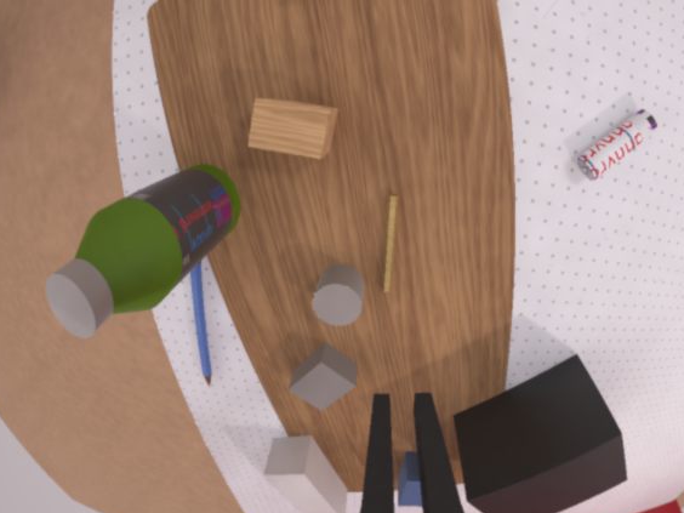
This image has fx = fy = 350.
Q1. What vertical offset, in the gripper frame, lies between the bottle and the gripper's approach axis?
[A] 68 mm down
[B] 68 mm up
A1. [B] 68 mm up

Q2. What vertical offset, in the gripper frame, lies between the driver bit and the gripper's approach axis?
[A] 34 mm up
[B] 34 mm down
A2. [A] 34 mm up

Q3. What vertical offset, in the gripper frame, lies between the box near (540,446) and the gripper's approach axis?
[A] 103 mm up
[B] 103 mm down
A3. [B] 103 mm down

Q4. What vertical offset, in the gripper frame, lies between the cylinder and the gripper's approach axis (millimeters)?
A4. 7 mm up.

Q5. What vertical offset, in the gripper frame, lies between the block near (292,127) and the gripper's approach axis?
[A] 108 mm down
[B] 108 mm up
A5. [B] 108 mm up

Q6. What vertical offset, in the gripper frame, lies between the battery and the gripper's approach axis?
[A] 112 mm up
[B] 112 mm down
A6. [A] 112 mm up

Q7. Looking at the image, does the box near (540,446) sit to the right of the end effector?
[A] No
[B] Yes
A7. [B] Yes

